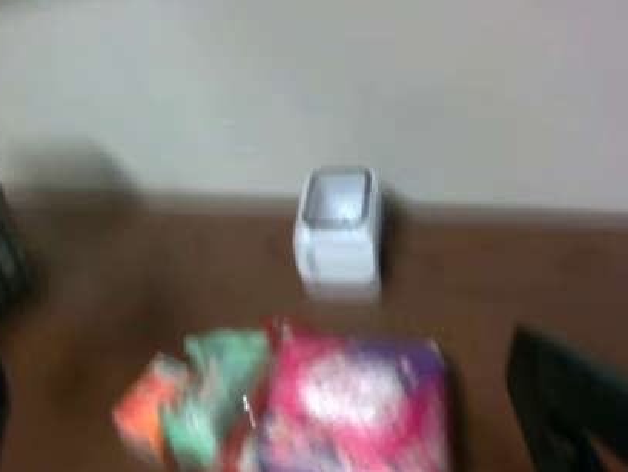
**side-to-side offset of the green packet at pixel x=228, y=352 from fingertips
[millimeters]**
About 16 mm left.

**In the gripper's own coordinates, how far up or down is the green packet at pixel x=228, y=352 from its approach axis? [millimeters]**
It's 253 mm down in the gripper's frame.

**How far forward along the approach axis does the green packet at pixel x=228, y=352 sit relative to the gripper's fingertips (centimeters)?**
About 28.8 cm.

